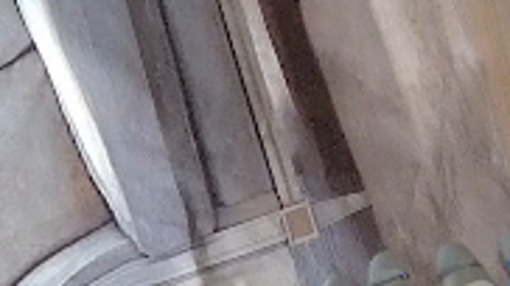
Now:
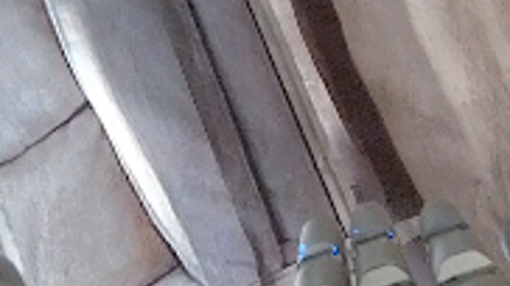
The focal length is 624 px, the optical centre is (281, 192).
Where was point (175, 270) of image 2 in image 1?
[107, 224]
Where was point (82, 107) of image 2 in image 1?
[28, 49]
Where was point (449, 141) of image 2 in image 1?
[394, 122]
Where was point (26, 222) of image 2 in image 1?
out of view
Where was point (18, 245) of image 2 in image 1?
out of view
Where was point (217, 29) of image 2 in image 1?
out of view
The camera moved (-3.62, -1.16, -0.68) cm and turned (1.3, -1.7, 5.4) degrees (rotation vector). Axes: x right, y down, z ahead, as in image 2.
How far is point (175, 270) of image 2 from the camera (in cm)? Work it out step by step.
Match in image 1: (107, 224)
Lens distortion: small, but non-square pixels can throw off triangulation
Depth ~ 54.5 cm
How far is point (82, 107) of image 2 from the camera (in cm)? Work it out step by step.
Match in image 1: (28, 49)
Lens distortion: small, but non-square pixels can throw off triangulation
Depth ~ 57.5 cm
